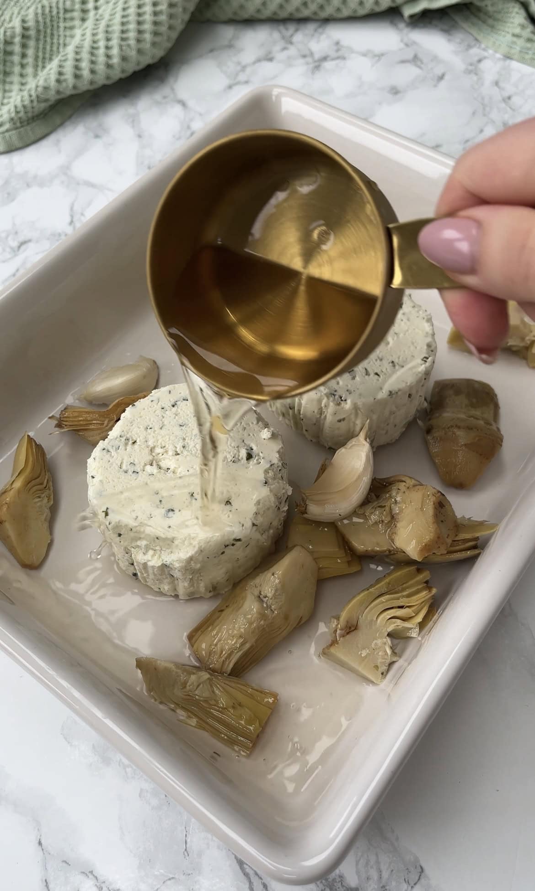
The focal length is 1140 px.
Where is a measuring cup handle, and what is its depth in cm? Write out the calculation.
Pixel: (414, 258)
Opposite edges: (394, 223), (429, 287)
Apparent span = √((429 − 394)² + (287 − 223)²) = 73 px
Physical span ≈ 2.0 cm
Distance from the camera = focal length × physical span / apparent span = 1140 × 2.0 / 73 = 31.2 cm
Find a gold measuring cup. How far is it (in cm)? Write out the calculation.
Pixel: (278, 264)
Opposite edges: (147, 261), (455, 285)
Apparent span = √((455 − 147)² + (285 − 261)²) = 309 px
Physical span ≈ 9.5 cm
Distance from the camera = focal length × physical span / apparent span = 1140 × 9.5 / 309 = 35.0 cm
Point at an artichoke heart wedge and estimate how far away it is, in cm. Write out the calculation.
Pixel: (211, 701)
Opposite edges: (136, 664), (262, 726)
Apparent span = √((262 − 136)² + (726 − 664)²) = 140 px
Physical span ≈ 4.7 cm
Distance from the camera = focal length × physical span / apparent span = 1140 × 4.7 / 140 = 38.3 cm
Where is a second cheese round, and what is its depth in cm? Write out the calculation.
Pixel: (371, 388)
Opposite edges: (308, 437), (433, 338)
Apparent span = √((433 − 308)² + (437 − 338)²) = 159 px
Physical span ≈ 6.1 cm
Distance from the camera = focal length × physical span / apparent span = 1140 × 6.1 / 159 = 43.7 cm
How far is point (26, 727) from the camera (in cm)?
40.8
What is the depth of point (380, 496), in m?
0.417
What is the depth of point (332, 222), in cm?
34.8
